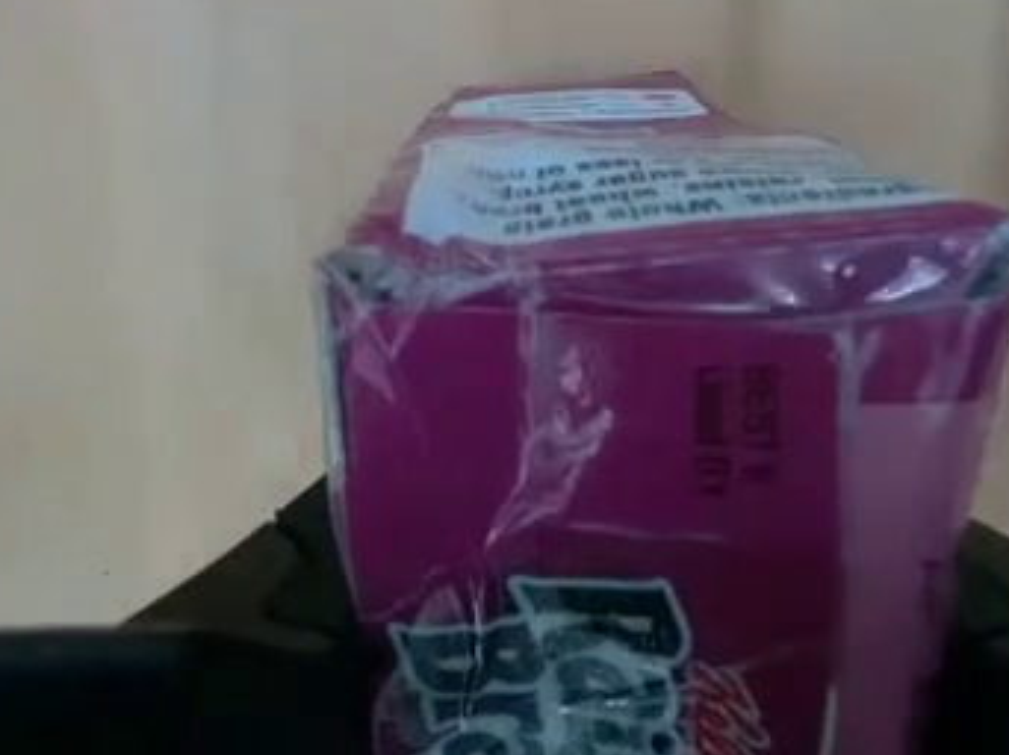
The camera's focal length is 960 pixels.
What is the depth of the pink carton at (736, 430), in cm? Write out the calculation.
Real span ≈ 4.1 cm
Edges: (326, 430), (986, 430)
Span in the image = 986 - 326 = 660 px
Depth = focal length × real span / span in the image = 960 × 4.1 / 660 = 6.0 cm
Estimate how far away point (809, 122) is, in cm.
18.3
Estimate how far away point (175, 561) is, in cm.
25.5
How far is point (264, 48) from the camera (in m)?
0.205
